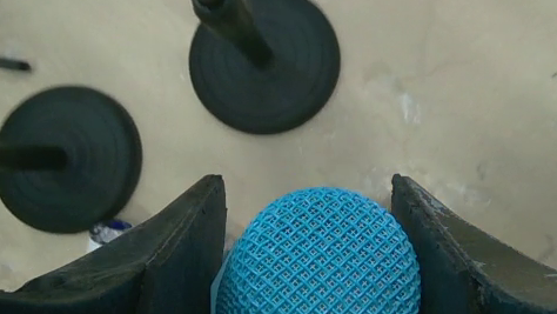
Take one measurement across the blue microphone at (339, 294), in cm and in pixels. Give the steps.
Real span ≈ 4.4 cm
Opposite edges: (213, 294), (418, 294)
Span in the image = 418 - 213 = 205 px
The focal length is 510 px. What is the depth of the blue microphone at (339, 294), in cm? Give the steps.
Depth = focal length · real span / span in the image = 510 · 4.4 / 205 = 10.9 cm
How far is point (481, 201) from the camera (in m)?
0.36
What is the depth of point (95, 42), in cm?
38.9
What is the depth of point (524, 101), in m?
0.36
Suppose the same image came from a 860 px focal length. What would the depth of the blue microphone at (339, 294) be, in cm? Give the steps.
Depth = focal length · real span / span in the image = 860 · 4.4 / 205 = 18.5 cm
